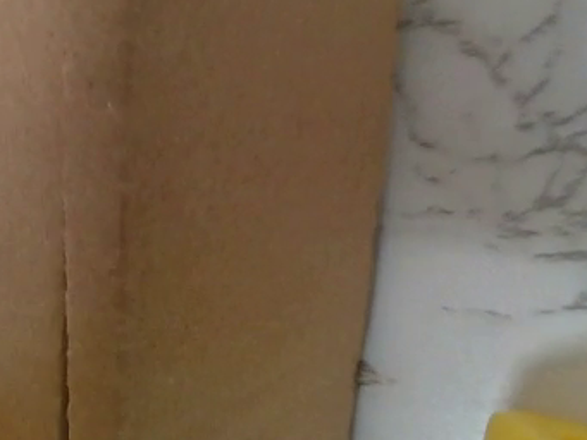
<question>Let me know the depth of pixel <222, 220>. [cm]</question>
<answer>Around 7.5 centimetres</answer>
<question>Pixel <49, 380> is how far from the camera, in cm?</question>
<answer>Around 7.3 centimetres</answer>
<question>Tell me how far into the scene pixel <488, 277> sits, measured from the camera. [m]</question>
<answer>Around 0.099 metres</answer>
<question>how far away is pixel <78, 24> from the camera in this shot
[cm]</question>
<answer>Around 5.9 centimetres</answer>
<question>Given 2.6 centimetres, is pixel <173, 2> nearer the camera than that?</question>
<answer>No</answer>
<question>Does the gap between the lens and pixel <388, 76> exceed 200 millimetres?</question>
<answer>No</answer>
